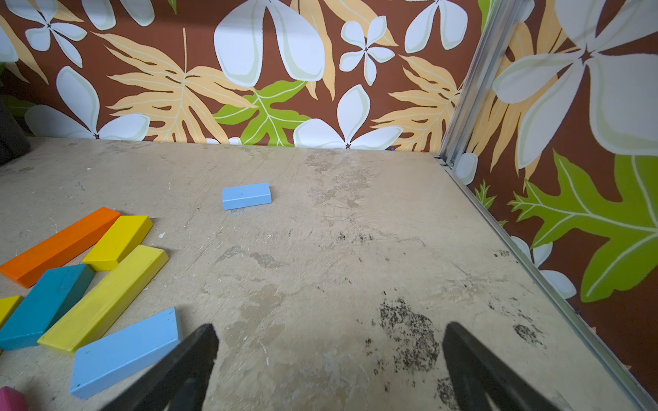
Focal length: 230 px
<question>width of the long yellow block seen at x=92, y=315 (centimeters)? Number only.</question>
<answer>3</answer>
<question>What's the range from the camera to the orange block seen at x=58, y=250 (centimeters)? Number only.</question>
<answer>22</answer>
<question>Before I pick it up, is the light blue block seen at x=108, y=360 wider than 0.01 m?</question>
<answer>Yes.</answer>
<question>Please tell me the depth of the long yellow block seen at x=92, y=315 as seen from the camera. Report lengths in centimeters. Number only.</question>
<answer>18</answer>
